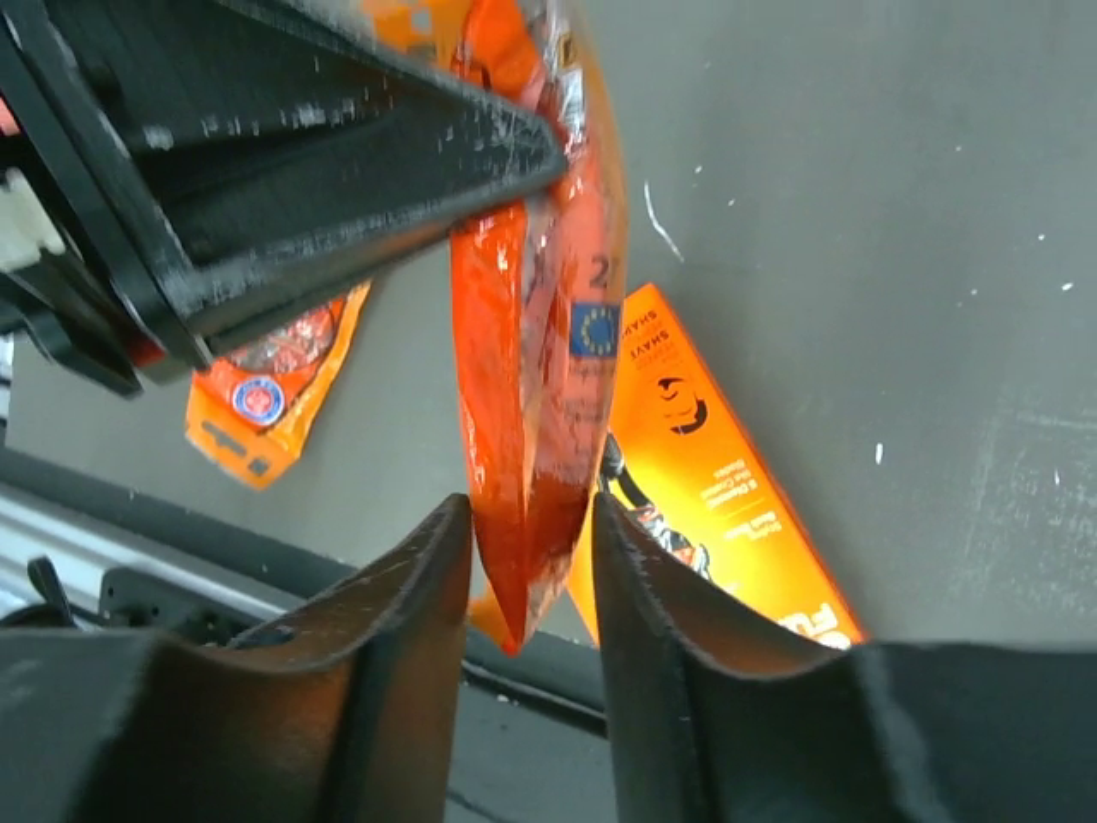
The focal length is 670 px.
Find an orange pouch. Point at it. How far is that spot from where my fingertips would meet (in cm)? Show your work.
Where the fingertips would meet: pixel (531, 508), depth ≈ 14.9 cm
Orange pouch: pixel (539, 266), depth ≈ 13.9 cm
Forward = object depth - fingertip depth = 13.9 - 14.9 = -1.0 cm
Right of the fingertips ≈ 0.2 cm
Down from the fingertips ≈ -5.1 cm
Distance = √(forward² + right² + down²) = √((-1.0)² + 0.2² + (-5.1)²) = 5.2 cm
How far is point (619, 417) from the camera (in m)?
0.29
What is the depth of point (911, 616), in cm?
27.0
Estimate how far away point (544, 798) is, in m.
0.33
